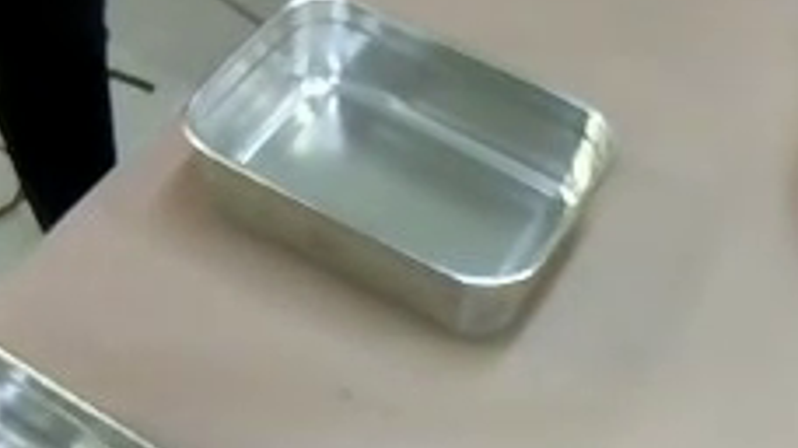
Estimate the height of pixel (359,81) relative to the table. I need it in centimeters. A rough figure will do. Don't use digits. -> Two centimetres.
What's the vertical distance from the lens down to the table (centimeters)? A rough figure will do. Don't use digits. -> Forty-eight centimetres.
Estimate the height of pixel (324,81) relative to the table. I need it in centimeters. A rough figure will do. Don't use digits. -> Two centimetres.
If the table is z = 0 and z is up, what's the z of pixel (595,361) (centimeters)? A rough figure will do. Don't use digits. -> Zero centimetres.
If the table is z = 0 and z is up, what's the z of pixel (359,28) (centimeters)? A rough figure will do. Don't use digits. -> Five centimetres.
